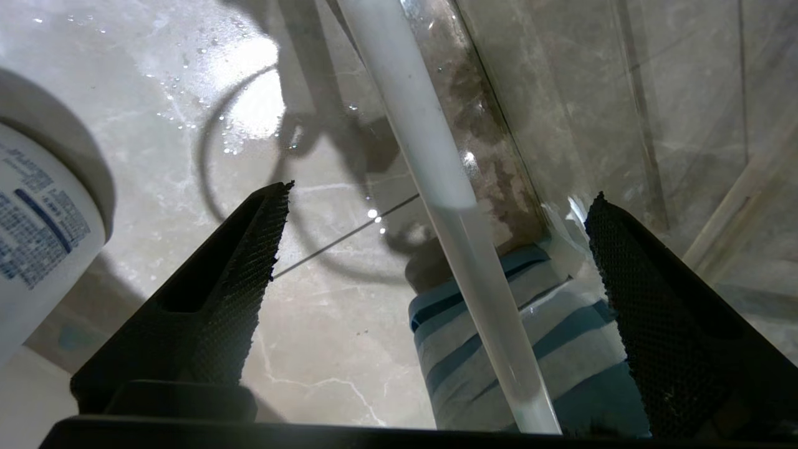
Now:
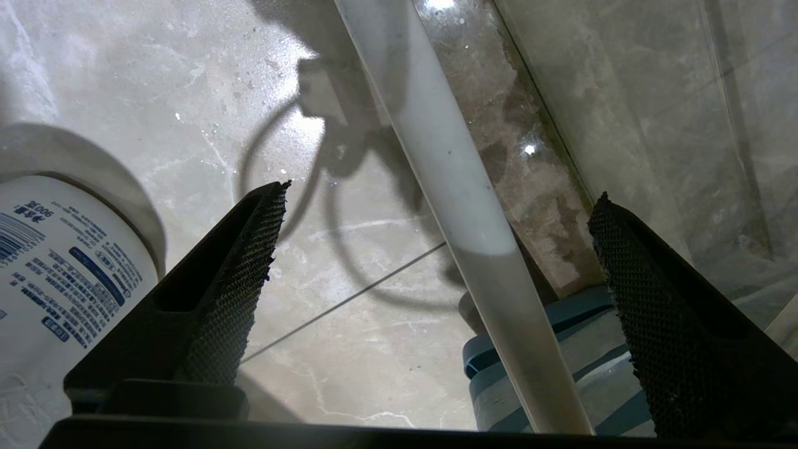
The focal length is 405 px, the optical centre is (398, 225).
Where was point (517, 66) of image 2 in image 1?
[464, 39]
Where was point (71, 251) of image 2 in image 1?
[16, 191]
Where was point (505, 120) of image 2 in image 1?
[452, 87]
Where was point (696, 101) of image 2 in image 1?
[611, 90]
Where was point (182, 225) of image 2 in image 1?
[134, 179]
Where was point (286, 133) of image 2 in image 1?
[250, 95]
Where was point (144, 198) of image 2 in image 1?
[94, 149]
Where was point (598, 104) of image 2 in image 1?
[530, 79]
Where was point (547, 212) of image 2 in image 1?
[486, 175]
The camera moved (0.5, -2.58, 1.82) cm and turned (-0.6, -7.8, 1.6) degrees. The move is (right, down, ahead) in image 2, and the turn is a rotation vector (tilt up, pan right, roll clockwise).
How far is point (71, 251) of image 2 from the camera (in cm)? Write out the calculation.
In image 1: (16, 191)
Lens distortion: small
With the camera's turn undone = (16, 191) rotated by (0.6, 7.8, -1.6) degrees = (108, 199)
Shift in y = 199 − 251 = -52 px
Pixels from centre = 199 − 225 = -26 px
Depth = (focal length × move down − pixels from centre × move ahead) / shift = (405 × (-2.58) − (-26) × 1.82) / (-52) = (-1044.9 − (-47.32)) / (-52) = -997.58 / (-52) = 19.2 cm
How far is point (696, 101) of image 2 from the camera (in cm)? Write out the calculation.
In image 1: (611, 90)
Lens distortion: small
With the camera's turn undone = (611, 90) rotated by (0.6, 7.8, -1.6) degrees = (684, 66)
Shift in y = 66 − 101 = -35 px
Pixels from centre = 66 − 225 = -159 px
Depth = (focal length × move down − pixels from centre × move ahead) / shift = (405 × (-2.58) − (-159) × 1.82) / (-35) = (-1044.9 − (-289.38)) / (-35) = -755.52 / (-35) = 21.6 cm
